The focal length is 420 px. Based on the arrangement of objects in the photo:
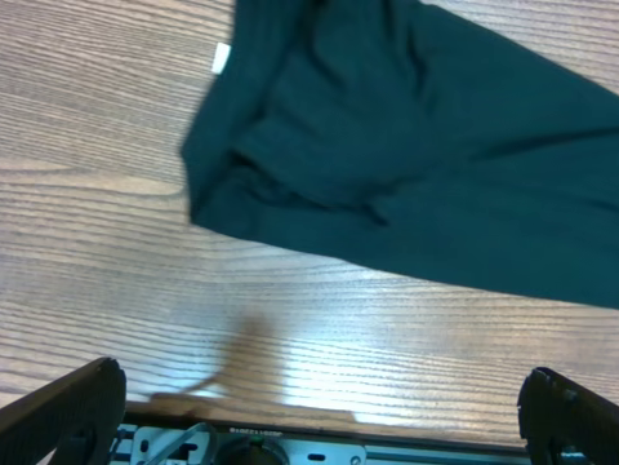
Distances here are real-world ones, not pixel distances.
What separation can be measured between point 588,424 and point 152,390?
37.4cm

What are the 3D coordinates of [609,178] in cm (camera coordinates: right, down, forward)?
(29.5, -5.3, 39.8)

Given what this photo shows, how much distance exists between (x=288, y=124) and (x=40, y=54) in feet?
0.67

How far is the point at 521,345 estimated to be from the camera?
0.41m

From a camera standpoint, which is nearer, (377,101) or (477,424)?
(377,101)

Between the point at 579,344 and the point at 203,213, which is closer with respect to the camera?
the point at 203,213

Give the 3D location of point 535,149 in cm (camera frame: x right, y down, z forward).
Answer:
(21.4, -7.9, 38.6)

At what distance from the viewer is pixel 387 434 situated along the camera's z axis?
40.4 centimetres

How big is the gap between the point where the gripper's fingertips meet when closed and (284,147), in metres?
0.29

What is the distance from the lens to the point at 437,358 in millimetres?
402

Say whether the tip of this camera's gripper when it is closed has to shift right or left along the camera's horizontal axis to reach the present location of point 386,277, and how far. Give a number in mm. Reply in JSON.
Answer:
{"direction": "right", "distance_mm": 69}

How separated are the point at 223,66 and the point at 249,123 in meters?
0.05

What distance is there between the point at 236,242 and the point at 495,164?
0.25 metres

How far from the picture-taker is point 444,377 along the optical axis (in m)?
0.41

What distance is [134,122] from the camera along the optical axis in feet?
1.16

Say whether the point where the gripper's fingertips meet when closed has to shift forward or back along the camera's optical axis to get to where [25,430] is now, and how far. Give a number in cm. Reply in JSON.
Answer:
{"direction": "back", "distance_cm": 2.9}

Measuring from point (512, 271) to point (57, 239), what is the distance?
0.41 m

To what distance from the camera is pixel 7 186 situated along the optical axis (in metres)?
0.35

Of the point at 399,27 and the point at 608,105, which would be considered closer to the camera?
the point at 399,27

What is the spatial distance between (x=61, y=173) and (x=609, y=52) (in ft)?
1.68

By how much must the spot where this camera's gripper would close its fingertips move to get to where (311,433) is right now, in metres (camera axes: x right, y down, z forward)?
(-0.001, 0.155, 0.298)

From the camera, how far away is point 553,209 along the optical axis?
39.5 centimetres

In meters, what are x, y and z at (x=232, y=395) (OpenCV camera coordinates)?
(-0.070, 0.149, 0.384)

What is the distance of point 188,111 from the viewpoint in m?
0.36

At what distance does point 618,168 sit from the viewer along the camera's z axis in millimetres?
396
